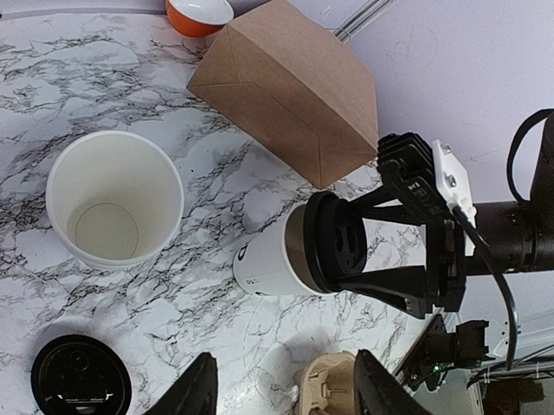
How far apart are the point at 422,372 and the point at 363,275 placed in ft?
1.362

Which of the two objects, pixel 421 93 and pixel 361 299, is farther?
pixel 421 93

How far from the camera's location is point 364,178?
1.815 feet

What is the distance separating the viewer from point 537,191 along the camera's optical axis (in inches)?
5.37

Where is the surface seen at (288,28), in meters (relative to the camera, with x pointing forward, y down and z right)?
(0.372, -0.273, 0.009)

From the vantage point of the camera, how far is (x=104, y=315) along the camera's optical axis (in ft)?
0.744

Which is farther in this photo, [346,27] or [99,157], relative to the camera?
[346,27]

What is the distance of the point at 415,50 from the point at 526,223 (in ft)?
1.956

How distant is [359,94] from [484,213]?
1.040ft

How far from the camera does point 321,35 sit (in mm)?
455

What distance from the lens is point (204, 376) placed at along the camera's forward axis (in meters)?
0.079

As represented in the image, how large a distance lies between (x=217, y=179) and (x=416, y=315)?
26.7 centimetres

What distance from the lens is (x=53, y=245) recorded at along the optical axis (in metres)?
0.216

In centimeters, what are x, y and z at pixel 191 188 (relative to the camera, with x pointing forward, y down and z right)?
(32.8, -2.9, -10.5)

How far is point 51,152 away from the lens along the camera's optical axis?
0.776 feet

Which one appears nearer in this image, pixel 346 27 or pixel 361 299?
pixel 361 299

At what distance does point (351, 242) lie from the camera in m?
0.250
